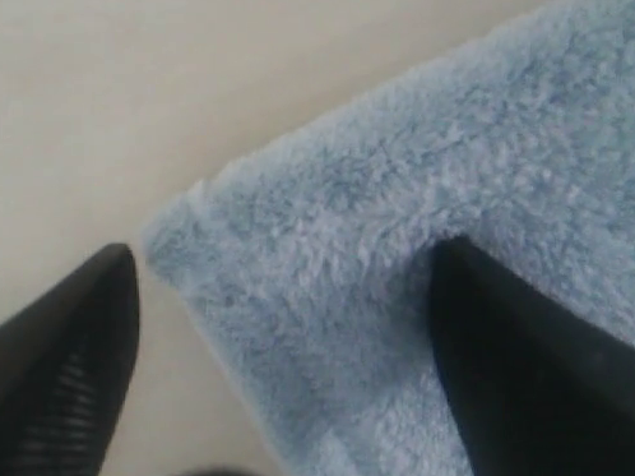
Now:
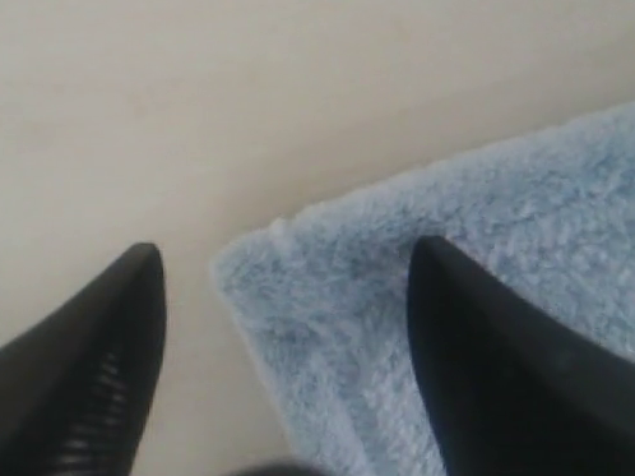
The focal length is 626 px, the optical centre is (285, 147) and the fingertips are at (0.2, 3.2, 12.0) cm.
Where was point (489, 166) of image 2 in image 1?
[407, 90]
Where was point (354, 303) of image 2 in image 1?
[287, 260]
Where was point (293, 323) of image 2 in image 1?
[227, 289]
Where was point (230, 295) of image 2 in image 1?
[155, 266]
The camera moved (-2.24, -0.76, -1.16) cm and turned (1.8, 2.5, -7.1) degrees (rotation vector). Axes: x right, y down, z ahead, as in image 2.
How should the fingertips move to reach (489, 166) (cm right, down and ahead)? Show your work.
Match in image 1: (407, 90)
Lens distortion: small
With the camera's turn undone = (407, 90) rotated by (-1.8, -2.5, 7.1) degrees = (384, 124)
Parallax in x = 384 − 489 = -105 px
Pixels from centre = 384 − 285 = 99 px
Depth = (focal length × move right − pixels from centre × move ahead) ÷ parallax = (626 × (-2.24) − 99 × (-1.16)) ÷ (-105) = (-1402.24 − (-114.84)) ÷ (-105) = -1287.4 ÷ (-105) = 12.3 cm
Right of the camera = (x − centre x) × depth ÷ focal length = (489 − 285) × 12.3 ÷ 626 = 4.0 cm
Down from the camera = (y − centre y) × depth ÷ focal length = (166 − 147) × 12.3 ÷ 626 = 0.4 cm
Offset = (right, down, depth) − fingertips = (4.0, 0.4, 12.3) − (0.2, 3.2, 12.0) = (3.8, -2.8, 0.3) cm
If I closed now, would that point be between the fingertips? no
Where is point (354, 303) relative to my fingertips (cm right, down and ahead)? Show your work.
Match in image 1: (287, 260)
Lens distortion: small
With the camera's turn undone = (287, 260) rotated by (-1.8, -2.5, 7.1) degrees = (244, 278)
Parallax in x = 244 − 354 = -110 px
Pixels from centre = 244 − 285 = -41 px
Depth = (focal length × move right − pixels from centre × move ahead) ÷ parallax = (626 × (-2.24) − (-41) × (-1.16)) ÷ (-110) = (-1402.24 − 47.56) ÷ (-110) = -1449.8 ÷ (-110) = 13.2 cm
Right of the camera = (x − centre x) × depth ÷ focal length = (354 − 285) × 13.2 ÷ 626 = 1.5 cm
Down from the camera = (y − centre y) × depth ÷ focal length = (303 − 147) × 13.2 ÷ 626 = 3.3 cm
Offset = (right, down, depth) − fingertips = (1.5, 3.3, 13.2) − (0.2, 3.2, 12.0) = (1.3, 0.1, 1.2) cm
If I closed now, would that point be between the fingertips? maybe
